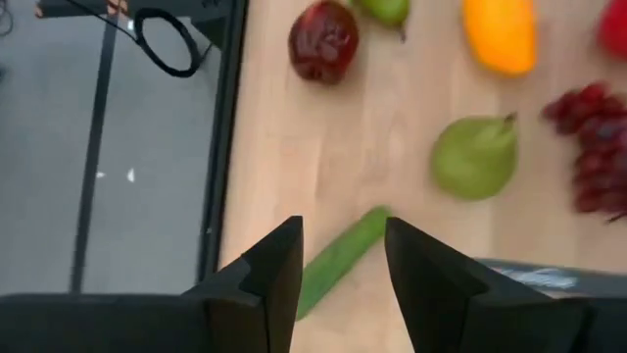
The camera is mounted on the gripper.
[request] I need to know: is the spot at (317,243) nearer the camera than the spot at (274,246) is? Write 1 for yes and 0 for no.
[reply] 0
[request] Determine whether the spot at (160,178) is positioned farther from the camera than the spot at (462,267). Write 1 for yes and 0 for no.
[reply] 1
[request] what is distance of the spot at (273,296) to the camera
Say it as you would aloud.
[reply] sixty-three millimetres
[request] The spot at (85,255) nearer to the lens than the spot at (283,296)? Write 1 for yes and 0 for no.
[reply] 0
